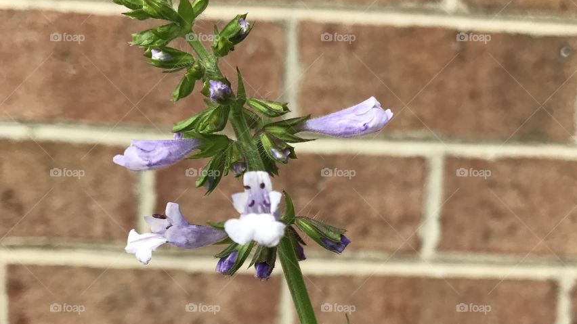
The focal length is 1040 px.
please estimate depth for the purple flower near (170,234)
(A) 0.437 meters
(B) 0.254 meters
(B) 0.254 meters
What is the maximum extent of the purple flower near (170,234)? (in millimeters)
23 millimeters
